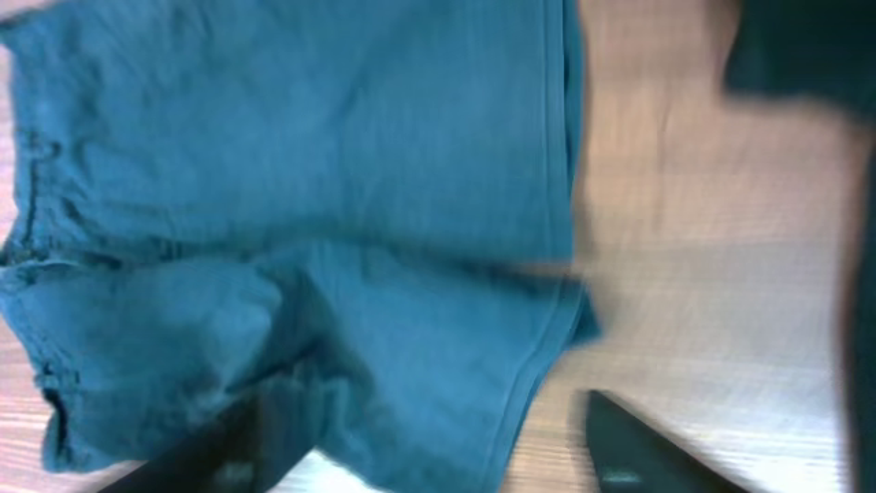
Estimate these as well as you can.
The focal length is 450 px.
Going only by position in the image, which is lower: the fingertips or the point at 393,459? the point at 393,459
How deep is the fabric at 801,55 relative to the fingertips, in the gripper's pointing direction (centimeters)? 19.0 cm
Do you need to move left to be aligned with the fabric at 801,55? no
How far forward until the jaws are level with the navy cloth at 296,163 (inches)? 10.1 in
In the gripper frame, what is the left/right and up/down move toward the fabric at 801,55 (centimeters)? right: 19.9 cm, up: 6.6 cm
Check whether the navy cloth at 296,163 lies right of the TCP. no
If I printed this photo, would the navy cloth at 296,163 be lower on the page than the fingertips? no
